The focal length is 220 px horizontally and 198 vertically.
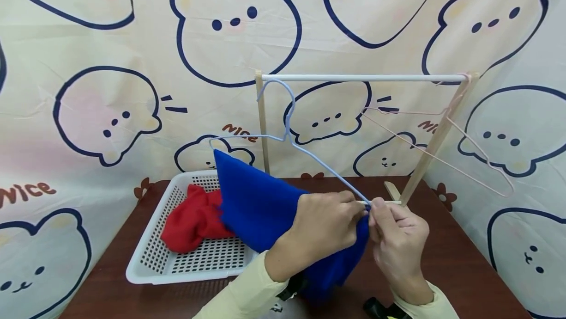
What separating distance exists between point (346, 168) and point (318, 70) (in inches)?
15.42

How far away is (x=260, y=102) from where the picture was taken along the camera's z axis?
0.444 metres

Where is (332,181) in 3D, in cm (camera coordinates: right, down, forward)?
(18.7, 9.3, 82.2)

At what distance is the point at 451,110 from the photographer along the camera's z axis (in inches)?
18.50

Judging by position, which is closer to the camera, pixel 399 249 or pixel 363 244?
pixel 399 249

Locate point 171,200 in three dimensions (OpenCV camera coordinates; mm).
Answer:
(-309, 127, 628)

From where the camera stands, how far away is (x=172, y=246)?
21.90 inches

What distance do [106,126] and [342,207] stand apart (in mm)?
604

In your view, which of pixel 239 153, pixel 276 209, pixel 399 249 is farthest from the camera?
pixel 239 153

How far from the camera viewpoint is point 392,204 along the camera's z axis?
0.289 m

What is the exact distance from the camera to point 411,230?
0.880 ft

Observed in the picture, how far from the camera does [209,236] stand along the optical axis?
59.3 cm

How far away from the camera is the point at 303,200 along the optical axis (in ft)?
1.025

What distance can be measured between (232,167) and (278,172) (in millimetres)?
356

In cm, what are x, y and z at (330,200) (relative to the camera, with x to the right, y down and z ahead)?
(6.4, 6.1, 29.4)

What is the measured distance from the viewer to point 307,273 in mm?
318

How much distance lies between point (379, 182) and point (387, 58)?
47.7cm

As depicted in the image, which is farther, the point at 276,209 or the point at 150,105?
the point at 150,105

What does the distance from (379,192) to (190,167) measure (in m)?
0.661

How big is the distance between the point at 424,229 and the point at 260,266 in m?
0.217

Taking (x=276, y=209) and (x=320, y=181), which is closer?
(x=276, y=209)

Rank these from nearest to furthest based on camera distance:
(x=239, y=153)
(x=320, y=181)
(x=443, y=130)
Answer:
(x=443, y=130)
(x=239, y=153)
(x=320, y=181)

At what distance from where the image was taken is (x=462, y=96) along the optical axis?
0.443 m
